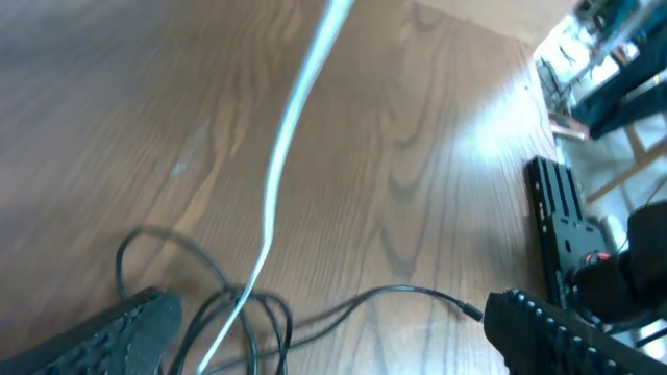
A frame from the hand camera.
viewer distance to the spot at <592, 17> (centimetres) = 307.8
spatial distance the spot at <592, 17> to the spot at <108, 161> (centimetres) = 407.3
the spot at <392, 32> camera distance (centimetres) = 59.7
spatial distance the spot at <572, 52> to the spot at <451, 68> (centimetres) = 282.2
